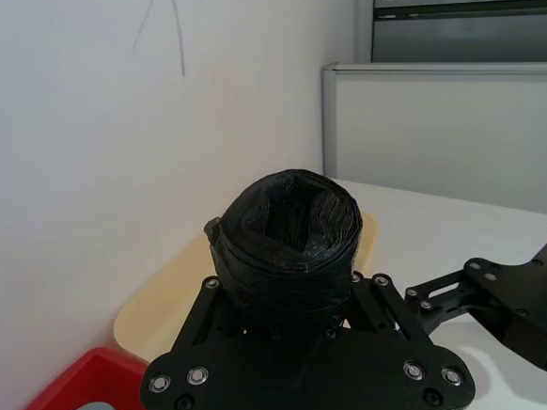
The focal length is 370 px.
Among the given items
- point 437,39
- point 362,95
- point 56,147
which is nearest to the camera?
point 56,147

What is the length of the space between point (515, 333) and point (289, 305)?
0.439 ft

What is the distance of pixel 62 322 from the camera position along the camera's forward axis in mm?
385

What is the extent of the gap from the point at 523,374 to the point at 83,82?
633 mm

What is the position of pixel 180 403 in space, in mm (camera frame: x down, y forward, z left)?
(60, 111, 28)

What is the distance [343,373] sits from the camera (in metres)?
0.114

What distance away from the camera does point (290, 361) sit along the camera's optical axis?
121 mm

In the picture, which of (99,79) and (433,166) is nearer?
(99,79)

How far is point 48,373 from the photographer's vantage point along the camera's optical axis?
37.8cm

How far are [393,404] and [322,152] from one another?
0.961 metres

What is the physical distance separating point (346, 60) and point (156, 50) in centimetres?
76.1

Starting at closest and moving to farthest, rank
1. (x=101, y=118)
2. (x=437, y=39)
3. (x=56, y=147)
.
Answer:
(x=56, y=147) < (x=101, y=118) < (x=437, y=39)

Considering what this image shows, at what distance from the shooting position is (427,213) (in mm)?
813

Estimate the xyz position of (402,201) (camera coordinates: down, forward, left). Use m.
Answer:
(-0.008, 0.865, -0.305)

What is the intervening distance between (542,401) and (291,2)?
0.746 metres

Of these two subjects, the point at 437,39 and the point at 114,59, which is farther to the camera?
the point at 437,39

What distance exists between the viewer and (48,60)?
1.084ft

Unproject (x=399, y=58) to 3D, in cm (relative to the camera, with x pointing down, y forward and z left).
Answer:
(-43.5, 109.7, -37.6)

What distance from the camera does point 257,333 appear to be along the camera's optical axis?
0.132m

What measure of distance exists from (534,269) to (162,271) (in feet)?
1.455

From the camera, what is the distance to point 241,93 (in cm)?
62.1

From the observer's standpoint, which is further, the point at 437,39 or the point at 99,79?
the point at 437,39

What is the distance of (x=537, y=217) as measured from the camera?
2.594 ft
